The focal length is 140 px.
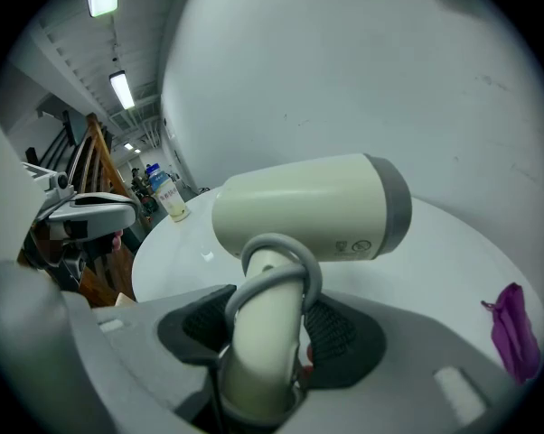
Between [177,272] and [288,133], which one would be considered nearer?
[177,272]

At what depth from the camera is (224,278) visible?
21.3cm

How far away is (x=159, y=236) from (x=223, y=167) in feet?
2.76

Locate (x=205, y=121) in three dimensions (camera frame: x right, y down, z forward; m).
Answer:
(-0.523, -0.759, 0.882)

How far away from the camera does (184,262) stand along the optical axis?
0.26m

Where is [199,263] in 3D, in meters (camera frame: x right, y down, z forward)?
(-0.148, 0.096, 0.249)

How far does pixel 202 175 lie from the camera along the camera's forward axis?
171.9 centimetres

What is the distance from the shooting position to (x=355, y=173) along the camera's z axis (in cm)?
6.2

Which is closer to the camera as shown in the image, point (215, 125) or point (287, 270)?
point (287, 270)

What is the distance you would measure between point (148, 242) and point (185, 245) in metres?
0.20

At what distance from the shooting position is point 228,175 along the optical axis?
1071mm

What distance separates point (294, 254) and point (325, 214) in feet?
0.09

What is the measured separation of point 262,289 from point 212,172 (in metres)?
1.51

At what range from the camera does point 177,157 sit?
2623 mm

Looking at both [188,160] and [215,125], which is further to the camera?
[188,160]

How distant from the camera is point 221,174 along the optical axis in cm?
116.9

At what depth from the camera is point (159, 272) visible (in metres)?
0.25

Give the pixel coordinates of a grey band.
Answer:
(395, 206)
